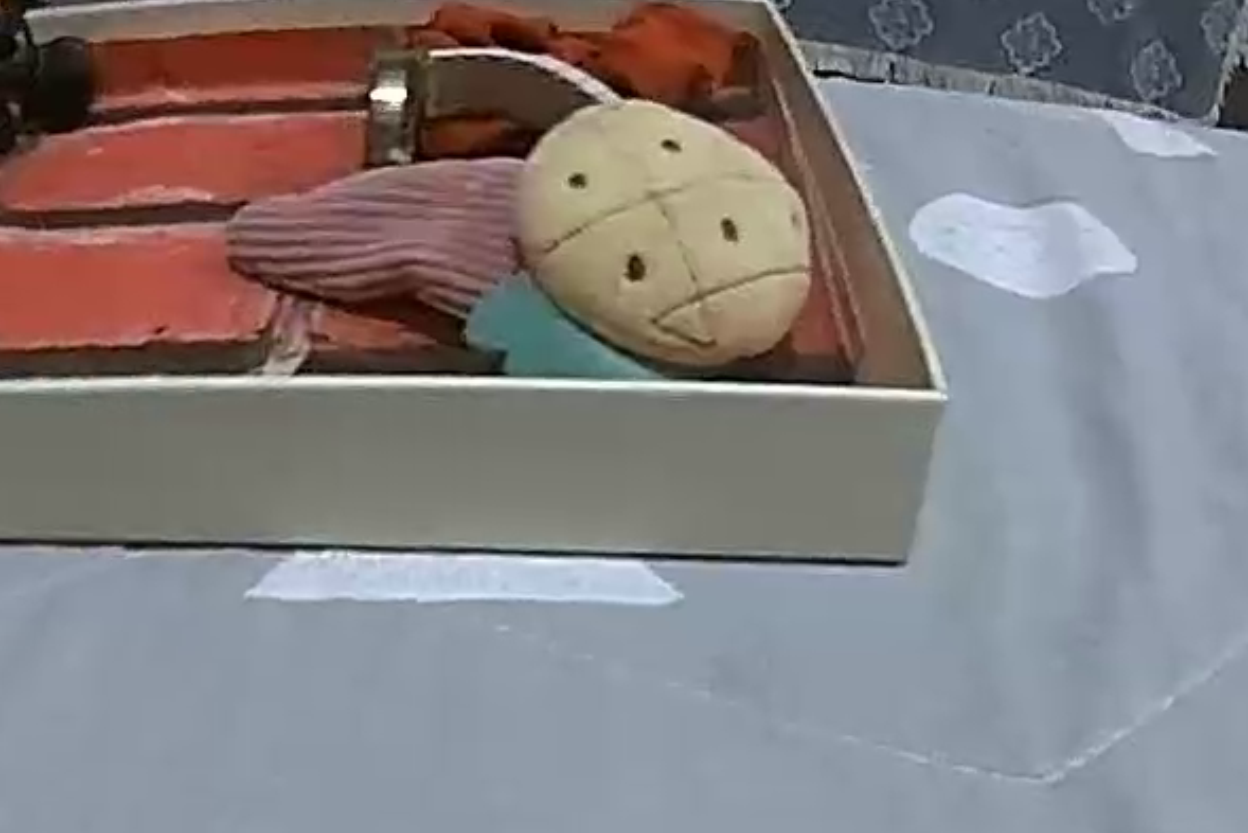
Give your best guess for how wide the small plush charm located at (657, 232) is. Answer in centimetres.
about 6.1 centimetres
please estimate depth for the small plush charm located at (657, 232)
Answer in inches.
about 9.3 inches
